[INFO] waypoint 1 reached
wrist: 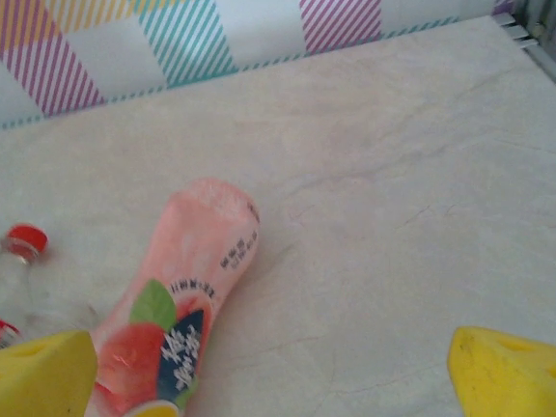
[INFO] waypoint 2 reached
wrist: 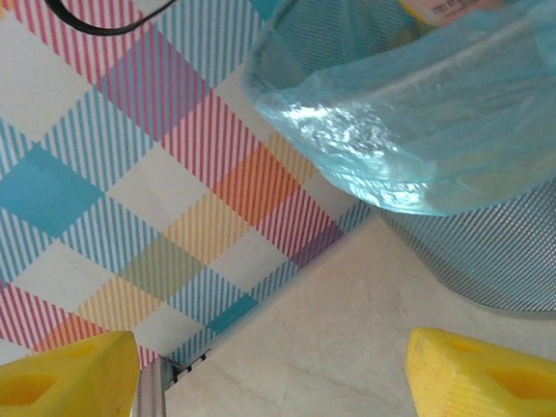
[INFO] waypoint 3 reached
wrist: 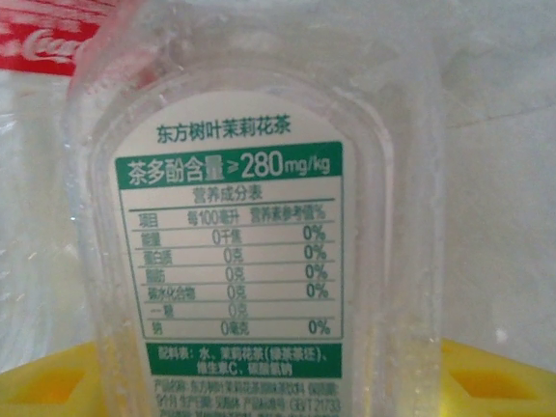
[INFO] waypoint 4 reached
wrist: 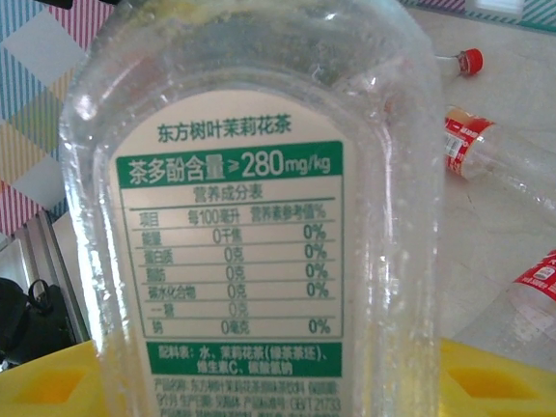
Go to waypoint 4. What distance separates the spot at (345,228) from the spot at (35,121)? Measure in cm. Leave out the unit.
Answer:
74.1
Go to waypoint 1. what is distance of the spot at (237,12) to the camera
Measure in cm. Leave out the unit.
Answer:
41.1
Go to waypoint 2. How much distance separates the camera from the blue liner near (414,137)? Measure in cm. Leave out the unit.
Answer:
15.7
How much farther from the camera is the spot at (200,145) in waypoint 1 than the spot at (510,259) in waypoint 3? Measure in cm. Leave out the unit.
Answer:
25.6
